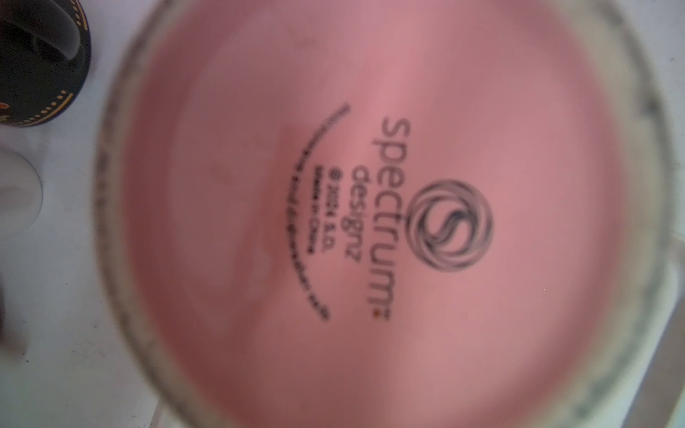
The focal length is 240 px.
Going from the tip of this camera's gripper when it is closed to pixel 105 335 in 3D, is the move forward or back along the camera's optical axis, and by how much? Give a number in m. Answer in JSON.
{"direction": "forward", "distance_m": 0.071}

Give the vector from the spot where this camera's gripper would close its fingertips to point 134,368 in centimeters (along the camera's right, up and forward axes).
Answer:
(-14.4, -5.1, 7.0)

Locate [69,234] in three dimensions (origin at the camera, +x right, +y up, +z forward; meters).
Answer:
(-0.190, -0.016, 0.165)

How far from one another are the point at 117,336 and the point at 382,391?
182 millimetres

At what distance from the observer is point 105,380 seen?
16.6 centimetres

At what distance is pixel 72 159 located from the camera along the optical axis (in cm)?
16.4

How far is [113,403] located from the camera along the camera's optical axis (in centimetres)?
16.6

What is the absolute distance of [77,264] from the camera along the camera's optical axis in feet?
0.543

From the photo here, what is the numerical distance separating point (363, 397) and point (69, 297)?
223 mm

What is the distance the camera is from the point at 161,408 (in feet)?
0.534

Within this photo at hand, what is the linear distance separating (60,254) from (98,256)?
0.126ft

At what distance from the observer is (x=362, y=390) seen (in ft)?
0.211

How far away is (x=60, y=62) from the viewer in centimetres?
14.4

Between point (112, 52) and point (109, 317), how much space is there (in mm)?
167

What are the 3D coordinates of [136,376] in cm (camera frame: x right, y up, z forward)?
(-14.3, -10.7, 16.4)

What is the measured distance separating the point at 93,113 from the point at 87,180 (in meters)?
0.042

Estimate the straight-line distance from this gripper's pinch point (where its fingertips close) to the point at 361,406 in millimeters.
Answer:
35

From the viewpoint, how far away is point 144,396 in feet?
0.540

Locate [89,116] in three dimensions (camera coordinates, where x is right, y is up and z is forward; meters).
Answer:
(-0.173, 0.059, 0.162)

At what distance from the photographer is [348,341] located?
84mm

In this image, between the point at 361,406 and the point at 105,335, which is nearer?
the point at 361,406

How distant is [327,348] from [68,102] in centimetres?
22.4

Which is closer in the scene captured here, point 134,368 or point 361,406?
point 361,406
